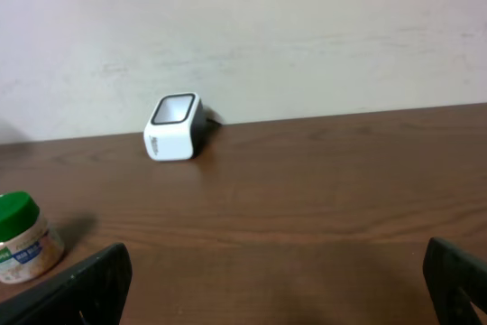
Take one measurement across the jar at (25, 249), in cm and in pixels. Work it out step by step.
Actual span: about 9.6 cm
Endpoints: (25, 192), (25, 281)
Span in pixels = 281 - 192 = 89 px
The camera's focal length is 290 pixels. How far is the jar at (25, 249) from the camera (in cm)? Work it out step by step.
Distance from the camera = focal length * actual span / span in pixels = 290 * 9.6 / 89 = 31.3 cm
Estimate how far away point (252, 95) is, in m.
0.590
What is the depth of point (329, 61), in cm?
53.9
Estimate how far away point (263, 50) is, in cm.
54.1
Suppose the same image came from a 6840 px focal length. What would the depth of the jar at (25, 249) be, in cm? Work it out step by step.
Distance from the camera = focal length * actual span / span in pixels = 6840 * 9.6 / 89 = 737.8 cm
